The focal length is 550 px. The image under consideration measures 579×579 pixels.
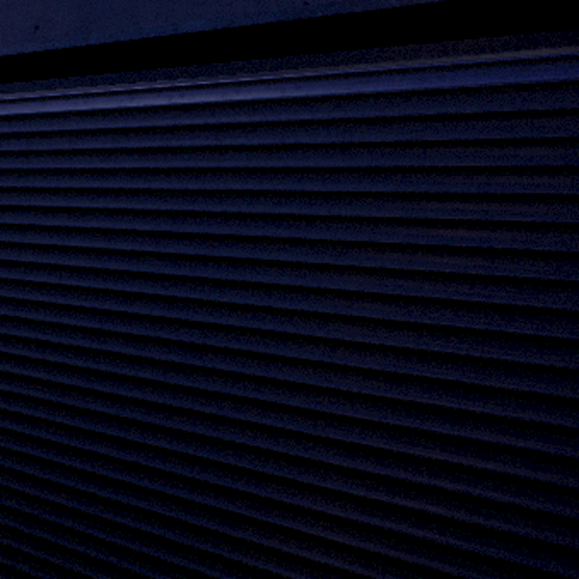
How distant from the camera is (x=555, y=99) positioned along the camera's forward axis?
8.12ft

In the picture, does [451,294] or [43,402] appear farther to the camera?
[43,402]

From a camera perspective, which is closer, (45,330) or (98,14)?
(98,14)

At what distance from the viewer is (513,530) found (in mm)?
2612

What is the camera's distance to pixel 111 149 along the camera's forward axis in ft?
12.5

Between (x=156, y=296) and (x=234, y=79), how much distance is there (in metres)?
1.47

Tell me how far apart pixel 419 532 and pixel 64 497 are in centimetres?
250

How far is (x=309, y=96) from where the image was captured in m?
3.10

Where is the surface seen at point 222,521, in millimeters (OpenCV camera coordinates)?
(-378, 1370, 3397)

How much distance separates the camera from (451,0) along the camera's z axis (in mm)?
2376

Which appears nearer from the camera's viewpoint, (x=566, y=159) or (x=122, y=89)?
(x=566, y=159)

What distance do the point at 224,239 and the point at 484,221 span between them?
1.55 meters

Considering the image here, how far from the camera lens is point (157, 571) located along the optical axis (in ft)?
11.9

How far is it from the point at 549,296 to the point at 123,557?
10.2ft

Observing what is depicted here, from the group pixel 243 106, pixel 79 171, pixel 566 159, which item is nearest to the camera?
pixel 566 159

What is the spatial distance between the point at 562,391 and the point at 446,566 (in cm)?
106

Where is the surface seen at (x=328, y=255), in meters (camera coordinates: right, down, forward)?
(0.23, -0.20, 3.05)

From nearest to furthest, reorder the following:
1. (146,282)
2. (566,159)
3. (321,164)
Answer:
1. (566,159)
2. (321,164)
3. (146,282)

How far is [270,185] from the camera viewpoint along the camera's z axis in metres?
3.22

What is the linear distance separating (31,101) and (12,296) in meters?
1.46

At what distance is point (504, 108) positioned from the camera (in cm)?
259

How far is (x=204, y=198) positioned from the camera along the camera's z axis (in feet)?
11.3

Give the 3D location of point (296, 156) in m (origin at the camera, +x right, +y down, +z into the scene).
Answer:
(0.05, -0.78, 3.14)
